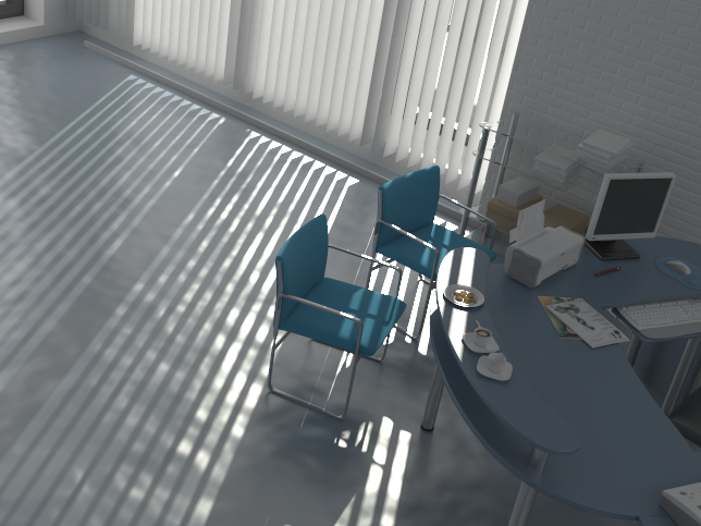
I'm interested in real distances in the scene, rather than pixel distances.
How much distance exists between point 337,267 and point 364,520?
1.94 m

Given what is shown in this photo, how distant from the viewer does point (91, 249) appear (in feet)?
17.4

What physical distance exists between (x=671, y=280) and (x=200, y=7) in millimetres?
4240

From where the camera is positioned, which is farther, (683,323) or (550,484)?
(683,323)

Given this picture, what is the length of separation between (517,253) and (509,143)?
1.79 m

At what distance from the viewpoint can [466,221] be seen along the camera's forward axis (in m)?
5.75

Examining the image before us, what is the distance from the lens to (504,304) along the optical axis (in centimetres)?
399

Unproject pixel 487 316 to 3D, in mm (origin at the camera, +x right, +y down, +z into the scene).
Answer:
(511, 199, 3623)

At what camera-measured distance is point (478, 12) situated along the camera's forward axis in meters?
5.91

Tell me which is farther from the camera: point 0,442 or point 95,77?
point 95,77

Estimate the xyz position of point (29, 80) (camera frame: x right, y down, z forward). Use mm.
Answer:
(-2411, -1376, 7198)

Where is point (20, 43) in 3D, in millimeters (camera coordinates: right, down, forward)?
(-2705, -1801, 7829)

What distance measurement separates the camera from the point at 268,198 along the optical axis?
6132 mm

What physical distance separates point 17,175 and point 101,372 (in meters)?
2.02

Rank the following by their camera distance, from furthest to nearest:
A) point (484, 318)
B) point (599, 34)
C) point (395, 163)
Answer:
point (395, 163)
point (599, 34)
point (484, 318)

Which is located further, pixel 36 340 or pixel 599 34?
pixel 599 34

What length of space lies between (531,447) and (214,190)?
11.2 feet

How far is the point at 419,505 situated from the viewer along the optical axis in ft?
13.1

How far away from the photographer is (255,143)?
22.4 ft

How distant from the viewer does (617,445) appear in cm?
331

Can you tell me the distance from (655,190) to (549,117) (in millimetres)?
1422

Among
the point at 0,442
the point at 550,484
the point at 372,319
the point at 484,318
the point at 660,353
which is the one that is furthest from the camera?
the point at 660,353

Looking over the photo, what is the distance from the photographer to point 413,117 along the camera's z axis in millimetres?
6440
